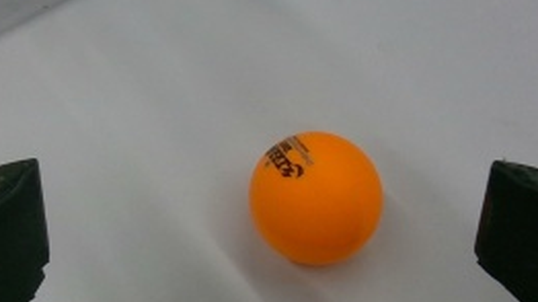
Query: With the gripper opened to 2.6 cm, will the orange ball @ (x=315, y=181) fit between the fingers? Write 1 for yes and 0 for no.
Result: 0
